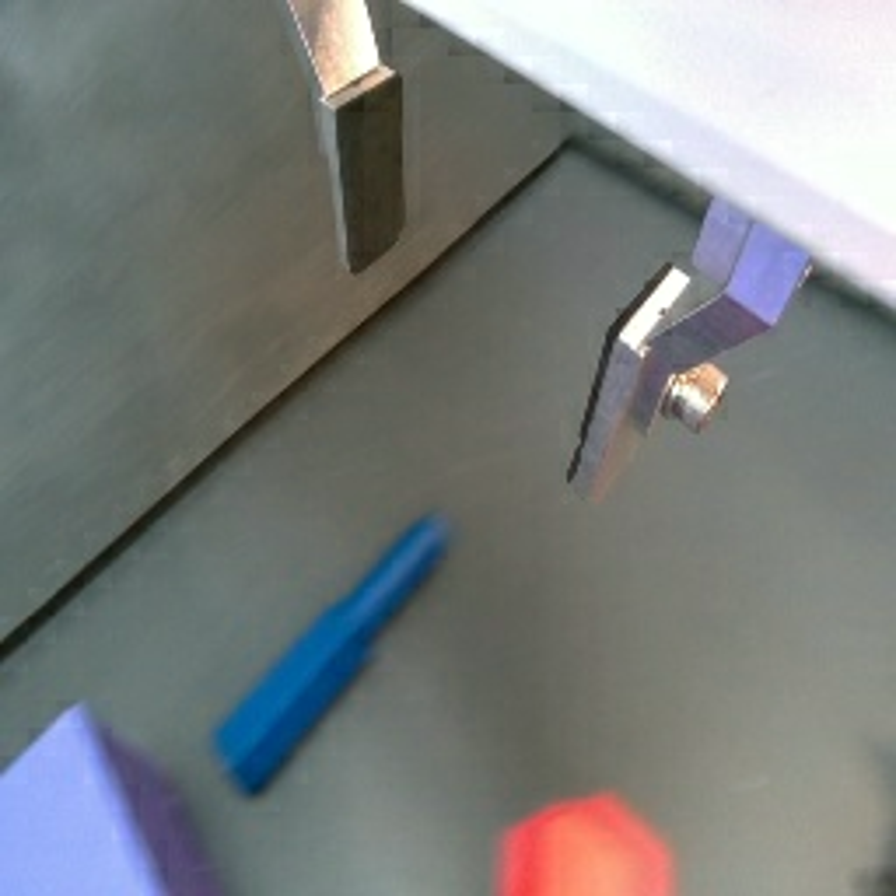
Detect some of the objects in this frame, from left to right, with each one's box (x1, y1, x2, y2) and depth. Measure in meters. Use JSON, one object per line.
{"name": "purple block", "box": [0, 707, 220, 896], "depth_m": 0.142}
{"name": "blue plastic tool", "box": [214, 514, 448, 794], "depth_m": 0.184}

